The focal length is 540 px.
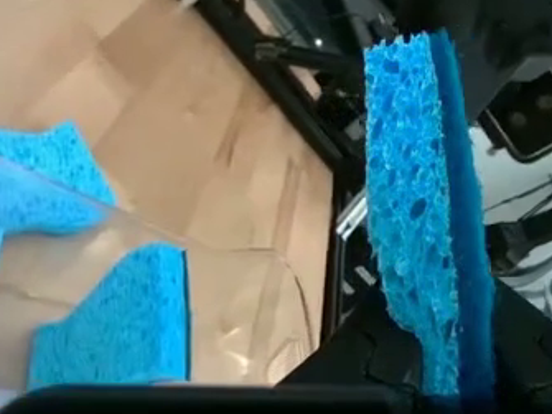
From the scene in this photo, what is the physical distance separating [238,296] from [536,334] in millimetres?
424

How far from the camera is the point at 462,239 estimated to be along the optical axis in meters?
0.07

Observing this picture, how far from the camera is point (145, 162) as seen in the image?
459mm

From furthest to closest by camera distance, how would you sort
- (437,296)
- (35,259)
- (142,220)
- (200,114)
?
1. (200,114)
2. (142,220)
3. (35,259)
4. (437,296)

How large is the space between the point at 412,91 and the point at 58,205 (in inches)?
11.80

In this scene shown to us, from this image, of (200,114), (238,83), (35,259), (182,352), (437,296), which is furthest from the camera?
(238,83)

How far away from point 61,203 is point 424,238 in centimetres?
30.7

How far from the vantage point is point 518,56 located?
19.7cm

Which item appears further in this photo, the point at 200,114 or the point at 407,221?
the point at 200,114

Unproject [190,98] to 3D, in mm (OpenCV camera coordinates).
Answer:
(-84, -111, 558)

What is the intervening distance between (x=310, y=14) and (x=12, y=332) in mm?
1030

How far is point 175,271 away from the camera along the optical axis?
26.4 cm

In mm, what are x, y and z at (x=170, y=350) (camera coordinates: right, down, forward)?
(-44, 61, 243)

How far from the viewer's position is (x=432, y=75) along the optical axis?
0.09 m

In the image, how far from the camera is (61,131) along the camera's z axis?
37.4 cm

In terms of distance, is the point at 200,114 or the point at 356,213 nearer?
the point at 200,114

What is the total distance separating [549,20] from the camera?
0.19 meters

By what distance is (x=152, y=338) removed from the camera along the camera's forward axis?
247 mm

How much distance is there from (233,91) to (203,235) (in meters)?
0.23

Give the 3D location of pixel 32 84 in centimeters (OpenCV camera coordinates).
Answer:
(-16.6, -8.5, 39.7)

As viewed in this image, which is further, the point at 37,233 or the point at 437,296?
the point at 37,233

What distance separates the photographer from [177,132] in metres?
0.52

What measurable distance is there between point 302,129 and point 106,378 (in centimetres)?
54.5
